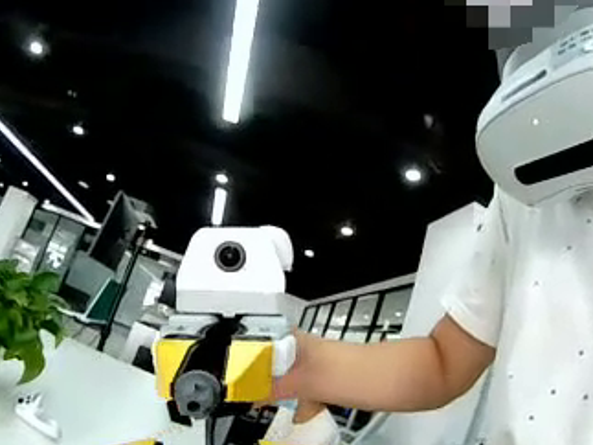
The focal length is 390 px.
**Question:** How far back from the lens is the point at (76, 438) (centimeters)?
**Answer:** Its depth is about 56.6 centimeters.

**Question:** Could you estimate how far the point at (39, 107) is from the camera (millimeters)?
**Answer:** Around 3547 millimeters.

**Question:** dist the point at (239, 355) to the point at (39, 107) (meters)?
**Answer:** 4.609 meters or so.

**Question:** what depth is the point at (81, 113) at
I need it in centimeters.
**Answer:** The point at (81, 113) sits about 356.8 centimeters away.

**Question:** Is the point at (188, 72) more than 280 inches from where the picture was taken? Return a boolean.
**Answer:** false

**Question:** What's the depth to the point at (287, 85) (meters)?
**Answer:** About 2.763 meters.

